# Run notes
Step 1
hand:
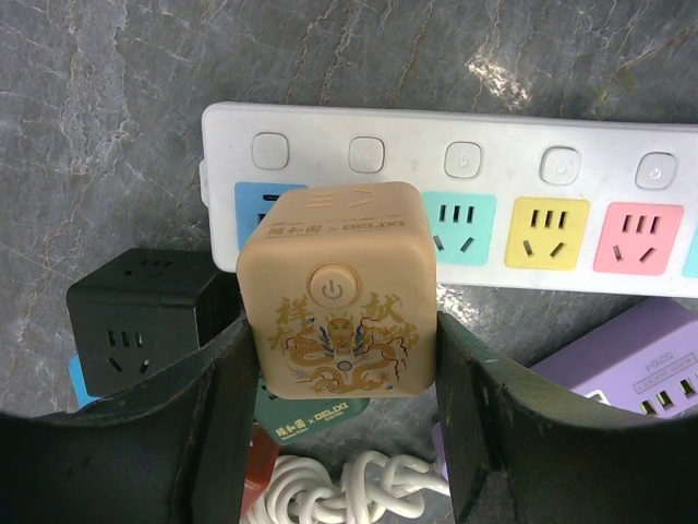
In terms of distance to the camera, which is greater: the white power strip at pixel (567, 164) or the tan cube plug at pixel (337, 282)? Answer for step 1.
the white power strip
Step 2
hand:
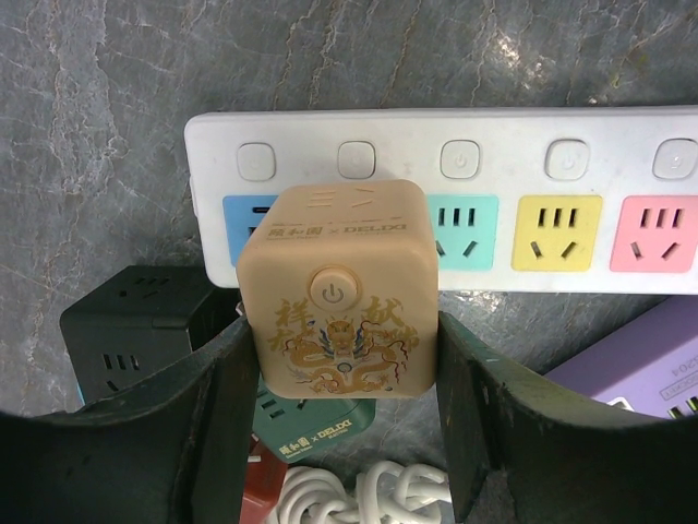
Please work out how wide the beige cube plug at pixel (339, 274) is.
55 mm
